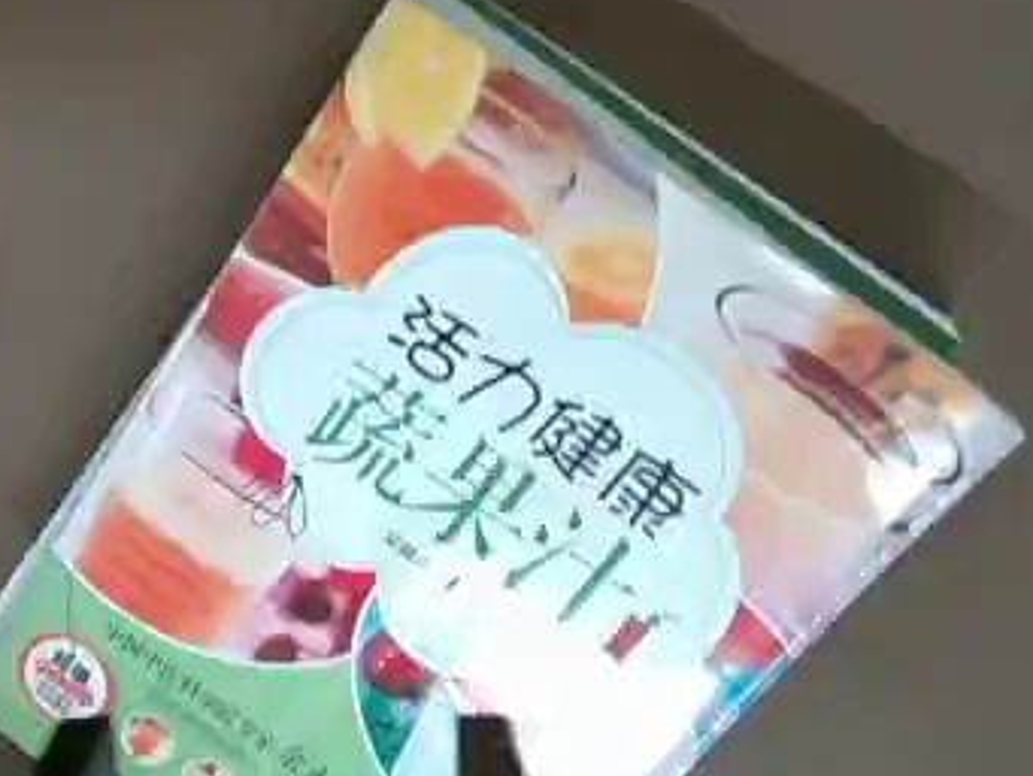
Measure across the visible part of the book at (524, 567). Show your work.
True size ≈ 17.6 cm
Edge pixels: (200, 307), (725, 728)
Apparent size = √((725 − 200)² + (728 − 307)²) = 673 px
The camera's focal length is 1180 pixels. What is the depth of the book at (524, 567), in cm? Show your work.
Distance from the camera = focal length × true size ÷ apparent size = 1180 × 17.6 ÷ 673 = 30.9 cm
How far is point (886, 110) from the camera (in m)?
0.308
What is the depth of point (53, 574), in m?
0.351
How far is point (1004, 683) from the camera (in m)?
0.336
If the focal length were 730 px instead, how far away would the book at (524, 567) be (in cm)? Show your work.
Distance from the camera = focal length × true size ÷ apparent size = 730 × 17.6 ÷ 673 = 19.1 cm
